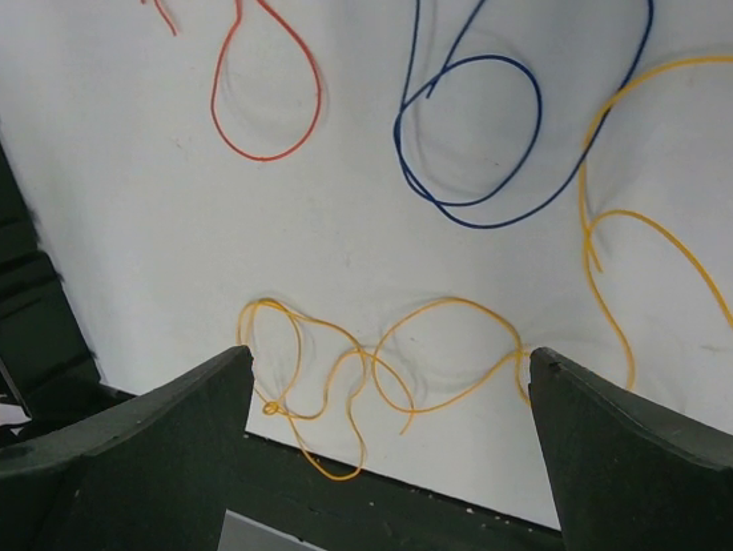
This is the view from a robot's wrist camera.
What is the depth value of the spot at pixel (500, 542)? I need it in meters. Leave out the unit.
0.372
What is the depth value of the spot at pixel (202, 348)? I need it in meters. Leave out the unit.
0.443
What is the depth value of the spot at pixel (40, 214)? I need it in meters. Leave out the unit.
0.470
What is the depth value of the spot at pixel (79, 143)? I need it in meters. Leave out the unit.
0.402
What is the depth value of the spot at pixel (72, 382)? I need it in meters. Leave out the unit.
0.525
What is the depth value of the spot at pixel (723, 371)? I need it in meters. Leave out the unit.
0.244
